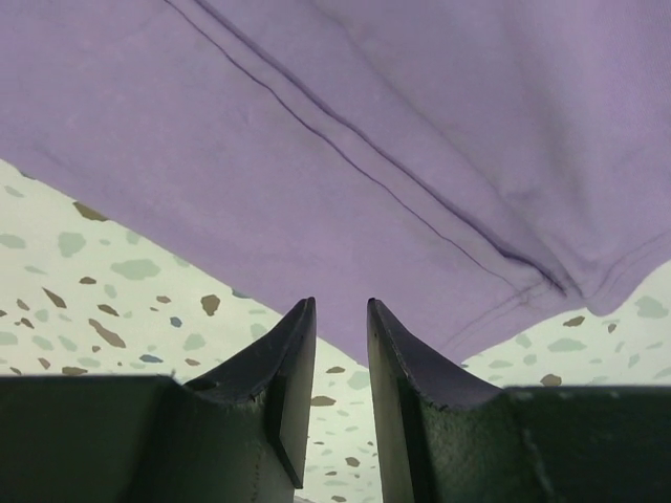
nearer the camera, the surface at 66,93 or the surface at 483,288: The surface at 66,93
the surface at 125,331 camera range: 10.7 in
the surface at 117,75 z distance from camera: 6.5 in
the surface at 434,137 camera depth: 7.1 in
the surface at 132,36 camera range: 6.2 in
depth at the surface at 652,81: 6.4 in
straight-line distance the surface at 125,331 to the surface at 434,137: 9.0 in
